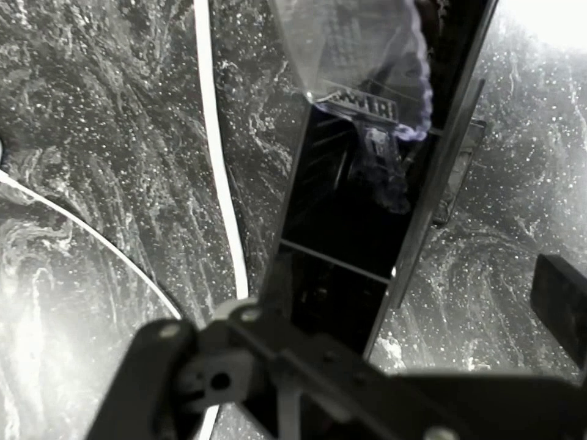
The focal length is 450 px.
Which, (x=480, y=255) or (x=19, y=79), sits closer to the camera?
(x=480, y=255)

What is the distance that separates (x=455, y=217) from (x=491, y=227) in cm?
2.5

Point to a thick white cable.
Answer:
(215,122)

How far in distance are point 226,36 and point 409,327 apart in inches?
9.99

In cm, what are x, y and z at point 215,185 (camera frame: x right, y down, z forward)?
(-6.1, -2.7, 36.2)

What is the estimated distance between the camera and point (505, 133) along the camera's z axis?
0.28 metres

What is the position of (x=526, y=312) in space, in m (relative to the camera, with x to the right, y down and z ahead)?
(0.164, 0.065, 0.305)

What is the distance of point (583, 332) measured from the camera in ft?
0.41

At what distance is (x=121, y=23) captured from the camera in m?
0.35

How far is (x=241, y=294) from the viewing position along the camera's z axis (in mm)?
373

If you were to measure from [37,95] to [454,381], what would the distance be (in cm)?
42.1

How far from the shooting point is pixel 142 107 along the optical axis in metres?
0.37

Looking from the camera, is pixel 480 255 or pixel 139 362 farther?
pixel 480 255

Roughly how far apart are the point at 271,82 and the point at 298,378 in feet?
0.86

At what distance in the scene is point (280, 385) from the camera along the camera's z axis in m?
0.10

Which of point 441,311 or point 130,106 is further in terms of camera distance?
point 130,106

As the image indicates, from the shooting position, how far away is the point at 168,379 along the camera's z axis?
0.09 meters

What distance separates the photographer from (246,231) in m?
0.36
